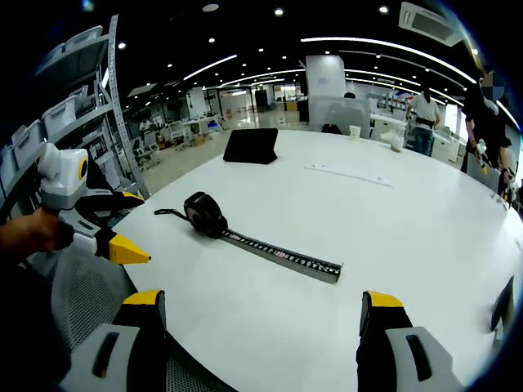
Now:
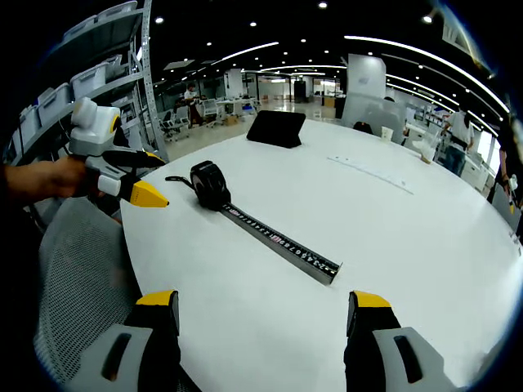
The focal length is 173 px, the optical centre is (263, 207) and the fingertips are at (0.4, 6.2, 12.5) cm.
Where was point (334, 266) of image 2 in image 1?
[337, 266]
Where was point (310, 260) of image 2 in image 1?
[315, 266]
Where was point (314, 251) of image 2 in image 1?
[316, 258]
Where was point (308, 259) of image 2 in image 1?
[313, 266]
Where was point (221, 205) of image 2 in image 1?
[220, 232]
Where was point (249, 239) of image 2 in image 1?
[253, 258]
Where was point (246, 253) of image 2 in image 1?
[251, 271]
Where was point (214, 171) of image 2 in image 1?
[208, 201]
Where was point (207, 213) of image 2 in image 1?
[207, 241]
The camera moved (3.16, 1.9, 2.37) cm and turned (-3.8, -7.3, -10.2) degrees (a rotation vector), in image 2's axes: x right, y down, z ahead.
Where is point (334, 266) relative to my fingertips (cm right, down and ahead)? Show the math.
Match in image 1: (337, 266)
Lens distortion: significant, but it mostly cancels in the depth
With the camera's turn undone = (337, 266) rotated by (3.8, 7.3, 10.2) degrees = (351, 271)
Parallax in x = 351 - 334 = 17 px
Pixels from centre = 351 - 263 = 88 px
Depth = (focal length · move right - pixels from centre · move ahead) / parallax = (173 · 3.16 - 88 · 2.37) / 17 = (546.68 - 208.56) / 17 = 338.12 / 17 = 19.9 cm
Right of the camera ≈ 9.1 cm
Down from the camera ≈ 7.5 cm
From the fingertips = (right, down, depth) - fingertips = (9.1, 7.5, 19.9) - (0.4, 6.2, 12.5) = (8.7, 1.3, 7.4) cm
If I closed now, would that point be between the fingertips? no
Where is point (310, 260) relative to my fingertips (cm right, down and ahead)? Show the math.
Match in image 1: (315, 266)
Lens distortion: small
With the camera's turn undone = (315, 266) rotated by (3.8, 7.3, 10.2) degrees = (328, 266)
Parallax in x = 328 - 310 = 18 px
Pixels from centre = 328 - 263 = 65 px
Depth = (focal length · move right - pixels from centre · move ahead) / parallax = (173 · 3.16 - 65 · 2.37) / 18 = (546.68 - 154.05) / 18 = 392.63 / 18 = 21.8 cm
Right of the camera ≈ 6.3 cm
Down from the camera ≈ 7.1 cm
From the fingertips = (right, down, depth) - fingertips = (6.3, 7.1, 21.8) - (0.4, 6.2, 12.5) = (5.9, 0.9, 9.3) cm
If I closed now, would that point be between the fingertips? no
